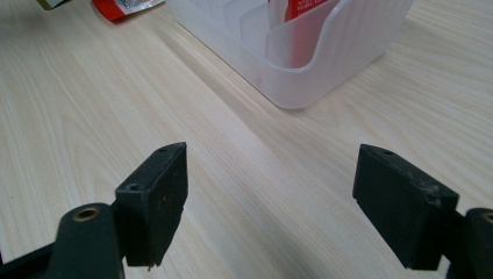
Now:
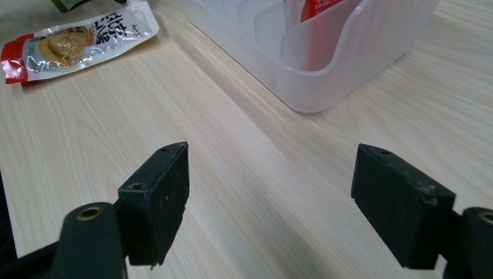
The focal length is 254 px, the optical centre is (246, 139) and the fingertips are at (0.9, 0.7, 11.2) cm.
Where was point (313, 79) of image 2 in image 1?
[296, 76]
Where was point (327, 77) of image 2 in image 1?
[309, 74]
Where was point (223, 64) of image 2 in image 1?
[210, 63]
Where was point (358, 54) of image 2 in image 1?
[337, 52]
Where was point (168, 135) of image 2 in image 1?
[156, 131]
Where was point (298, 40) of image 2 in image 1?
[281, 39]
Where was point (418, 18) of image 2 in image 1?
[391, 20]
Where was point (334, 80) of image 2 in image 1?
[315, 77]
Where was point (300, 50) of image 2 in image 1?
[284, 49]
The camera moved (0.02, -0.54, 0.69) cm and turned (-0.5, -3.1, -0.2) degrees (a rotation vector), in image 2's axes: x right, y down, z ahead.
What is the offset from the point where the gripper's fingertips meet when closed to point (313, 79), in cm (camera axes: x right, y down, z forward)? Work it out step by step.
In image 1: (296, 76)
Lens distortion: small
With the camera's turn undone = (296, 76) rotated by (0.5, 3.1, 0.2) degrees = (311, 73)
Parallax in y = 73 − 79 = -6 px, too small to triangulate
Depth by eye ≈ 15.4 cm
Right of the camera = (x − centre x) × depth / focal length = (313 − 246) × 15.4 / 254 = 4.1 cm
Down from the camera = (y − centre y) × depth / focal length = (79 − 139) × 15.4 / 254 = -3.6 cm
From the fingertips = (right, down, depth) − fingertips = (4.1, -3.6, 15.4) − (0.9, 0.7, 11.2) = (3.2, -4.3, 4.2) cm
Between the fingers? no
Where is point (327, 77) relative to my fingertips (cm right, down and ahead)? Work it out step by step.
In image 1: (309, 74)
Lens distortion: small
With the camera's turn undone = (309, 74) rotated by (0.5, 3.1, 0.2) degrees = (324, 71)
Parallax in y = 71 − 77 = -6 px, too small to triangulate
Depth by eye ≈ 15.2 cm
Right of the camera = (x − centre x) × depth / focal length = (327 − 246) × 15.2 / 254 = 4.8 cm
Down from the camera = (y − centre y) × depth / focal length = (77 − 139) × 15.2 / 254 = -3.7 cm
From the fingertips = (right, down, depth) − fingertips = (4.8, -3.7, 15.2) − (0.9, 0.7, 11.2) = (3.9, -4.4, 4.0) cm
Between the fingers? no
